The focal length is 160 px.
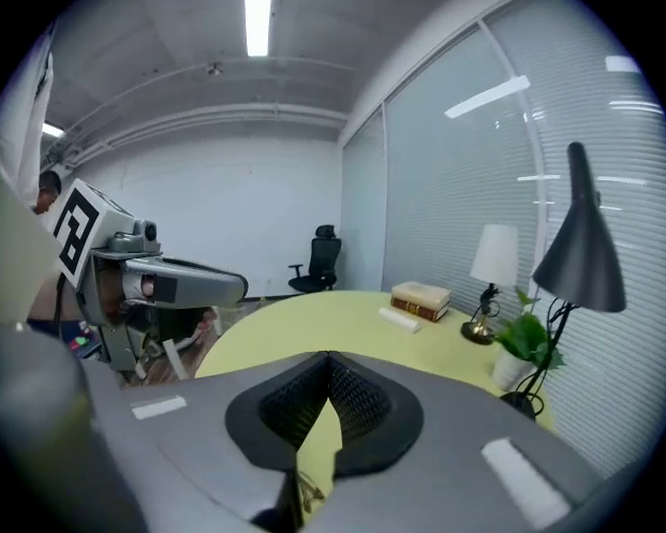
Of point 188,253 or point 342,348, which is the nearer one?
point 342,348

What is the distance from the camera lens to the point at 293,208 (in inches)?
92.71

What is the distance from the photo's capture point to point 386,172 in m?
1.297

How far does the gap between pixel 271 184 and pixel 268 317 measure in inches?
88.98

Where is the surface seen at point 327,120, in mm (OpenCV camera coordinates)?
(-66, -2114, 1877)

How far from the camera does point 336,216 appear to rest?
253.6 cm

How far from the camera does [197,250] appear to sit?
203.9 cm

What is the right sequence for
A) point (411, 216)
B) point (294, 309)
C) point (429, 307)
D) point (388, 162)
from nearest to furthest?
point (429, 307) < point (294, 309) < point (411, 216) < point (388, 162)

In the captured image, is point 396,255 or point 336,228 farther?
point 336,228

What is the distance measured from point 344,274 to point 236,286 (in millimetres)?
2278

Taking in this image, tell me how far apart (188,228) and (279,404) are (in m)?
2.945

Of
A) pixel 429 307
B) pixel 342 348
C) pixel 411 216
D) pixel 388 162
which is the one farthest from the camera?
pixel 388 162

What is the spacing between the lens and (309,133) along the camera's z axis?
219.6 centimetres

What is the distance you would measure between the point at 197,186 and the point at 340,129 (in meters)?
2.366

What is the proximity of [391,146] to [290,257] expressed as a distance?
1.993m

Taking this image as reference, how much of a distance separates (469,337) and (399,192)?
111.9 centimetres

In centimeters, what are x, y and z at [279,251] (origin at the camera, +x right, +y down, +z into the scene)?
(-83.1, -23.4, 242.6)

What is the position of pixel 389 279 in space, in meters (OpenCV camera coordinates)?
(0.498, 0.112, 1.373)

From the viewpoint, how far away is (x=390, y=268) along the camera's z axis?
1352 millimetres

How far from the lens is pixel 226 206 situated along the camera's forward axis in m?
2.071

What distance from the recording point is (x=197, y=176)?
1829 millimetres

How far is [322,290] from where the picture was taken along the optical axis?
6.632 ft

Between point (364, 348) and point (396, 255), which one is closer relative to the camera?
point (364, 348)
